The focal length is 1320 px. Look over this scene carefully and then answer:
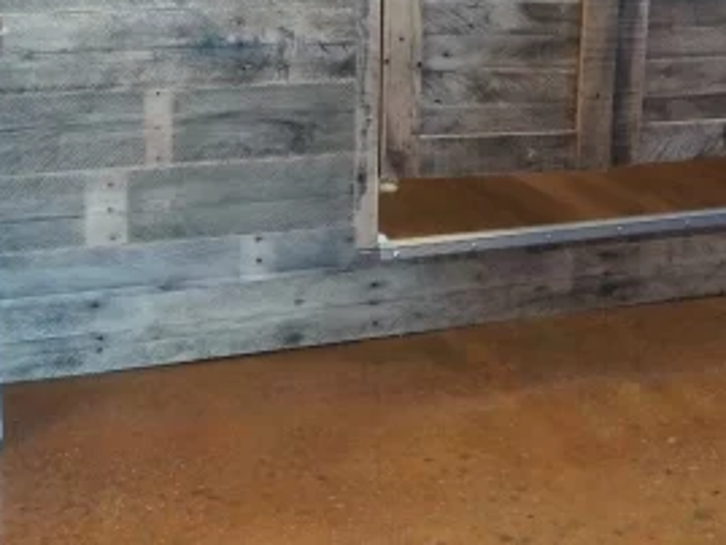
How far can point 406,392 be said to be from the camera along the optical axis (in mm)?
2721

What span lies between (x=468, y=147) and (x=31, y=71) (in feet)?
3.21

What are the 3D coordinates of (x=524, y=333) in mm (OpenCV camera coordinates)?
(376, 140, 3063)

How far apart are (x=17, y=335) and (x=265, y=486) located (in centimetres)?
72

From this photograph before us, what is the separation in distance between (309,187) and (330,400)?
1.56 feet

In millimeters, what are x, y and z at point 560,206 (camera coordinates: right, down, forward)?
(630, -211, 4190)

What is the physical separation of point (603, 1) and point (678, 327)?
2.59ft

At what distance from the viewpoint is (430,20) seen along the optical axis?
2882mm

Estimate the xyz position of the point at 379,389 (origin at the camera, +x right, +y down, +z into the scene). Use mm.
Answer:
(35, 238, 2734)

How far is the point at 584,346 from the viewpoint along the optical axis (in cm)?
298

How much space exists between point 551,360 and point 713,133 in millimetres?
785

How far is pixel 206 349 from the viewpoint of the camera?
288 centimetres

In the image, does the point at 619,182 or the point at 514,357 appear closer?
the point at 514,357

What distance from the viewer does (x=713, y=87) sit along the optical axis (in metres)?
3.20

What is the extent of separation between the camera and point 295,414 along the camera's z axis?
261 cm

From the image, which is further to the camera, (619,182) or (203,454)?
(619,182)

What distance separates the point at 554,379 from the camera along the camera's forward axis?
2791mm

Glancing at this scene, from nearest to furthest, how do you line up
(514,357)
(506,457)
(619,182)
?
(506,457)
(514,357)
(619,182)

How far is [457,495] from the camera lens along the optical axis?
2.29 metres

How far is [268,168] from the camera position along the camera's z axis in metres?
2.82

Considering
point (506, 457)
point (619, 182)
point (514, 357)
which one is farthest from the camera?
point (619, 182)

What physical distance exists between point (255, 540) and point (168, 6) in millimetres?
1106

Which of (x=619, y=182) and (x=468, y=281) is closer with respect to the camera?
(x=468, y=281)
